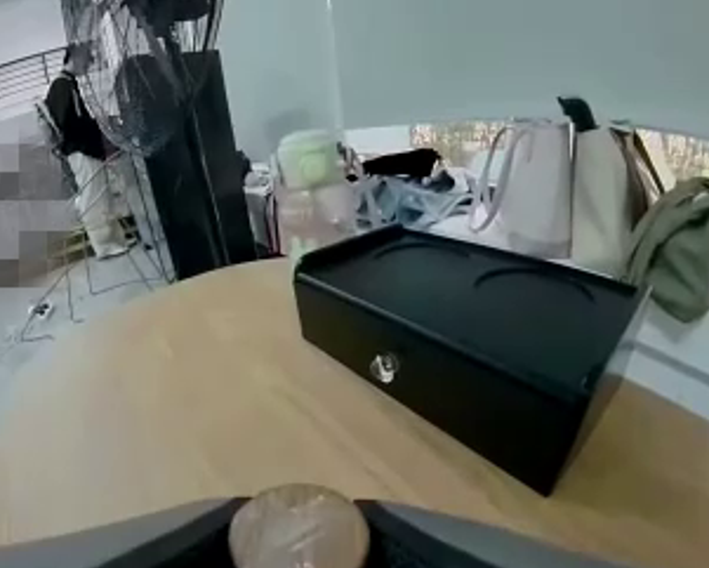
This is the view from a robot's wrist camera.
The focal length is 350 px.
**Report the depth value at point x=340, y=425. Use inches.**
9.0

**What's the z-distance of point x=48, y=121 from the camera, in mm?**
1950

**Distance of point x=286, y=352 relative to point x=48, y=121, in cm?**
297.7

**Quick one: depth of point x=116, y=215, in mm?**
2501

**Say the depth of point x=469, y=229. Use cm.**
84.1

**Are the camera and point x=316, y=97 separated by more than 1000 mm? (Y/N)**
Y.

